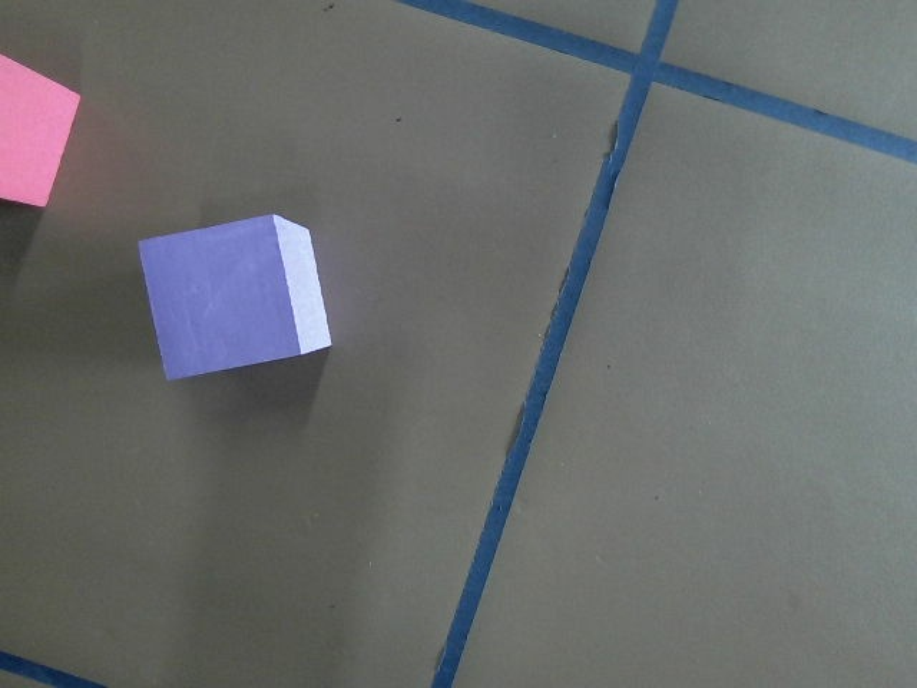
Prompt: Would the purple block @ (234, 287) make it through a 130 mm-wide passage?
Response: Yes

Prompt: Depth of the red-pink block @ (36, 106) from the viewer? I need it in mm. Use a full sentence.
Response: The red-pink block @ (36, 106) appears at a camera distance of 308 mm.

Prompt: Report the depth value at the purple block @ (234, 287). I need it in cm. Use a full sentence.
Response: The estimated depth of the purple block @ (234, 287) from the camera is 27.9 cm.

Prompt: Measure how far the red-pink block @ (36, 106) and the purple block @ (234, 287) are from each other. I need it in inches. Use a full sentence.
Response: The segment joining the red-pink block @ (36, 106) and the purple block @ (234, 287) has a length of 5.4 in.

